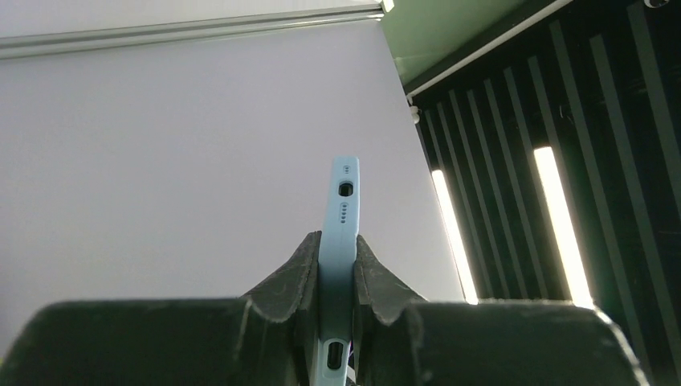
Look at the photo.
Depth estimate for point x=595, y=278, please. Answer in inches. 69.1 in
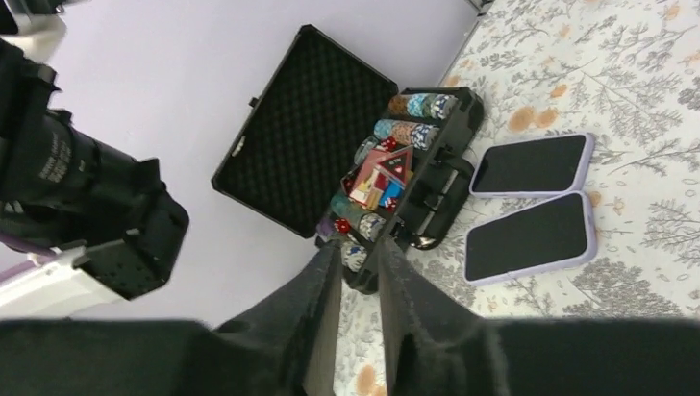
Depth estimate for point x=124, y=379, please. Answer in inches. 1.2 in
